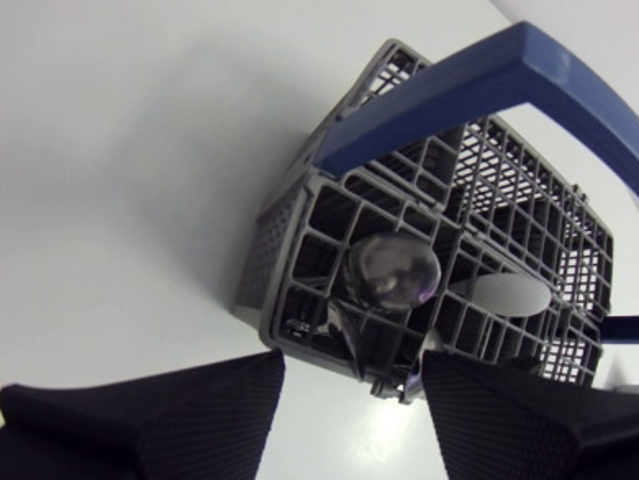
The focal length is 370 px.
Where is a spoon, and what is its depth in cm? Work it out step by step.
Location: (400, 274)
Edges: (344, 271), (439, 271)
Size in pixels = 439 - 344 = 95 px
Physical size ≈ 3.3 cm
Depth = focal length * physical size / size in pixels = 370 * 3.3 / 95 = 12.9 cm
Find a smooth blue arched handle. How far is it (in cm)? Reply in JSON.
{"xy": [603, 120], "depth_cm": 6.2}
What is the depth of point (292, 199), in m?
0.14
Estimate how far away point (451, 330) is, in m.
0.15
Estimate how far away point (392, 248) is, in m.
0.12
